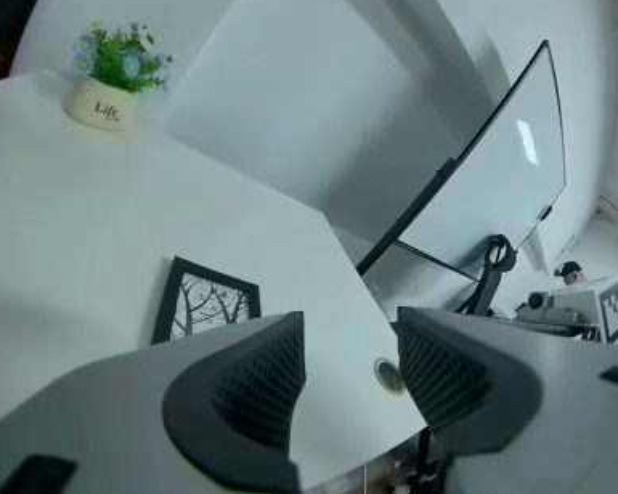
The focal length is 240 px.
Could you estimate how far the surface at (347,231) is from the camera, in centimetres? 109.0 centimetres.
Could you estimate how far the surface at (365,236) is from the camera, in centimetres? 114.6 centimetres.
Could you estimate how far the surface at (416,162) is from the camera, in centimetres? 93.9 centimetres.
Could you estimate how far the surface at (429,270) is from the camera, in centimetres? 160.5 centimetres.
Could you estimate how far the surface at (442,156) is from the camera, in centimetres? 95.2 centimetres.
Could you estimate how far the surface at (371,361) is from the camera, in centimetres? 37.0 centimetres.
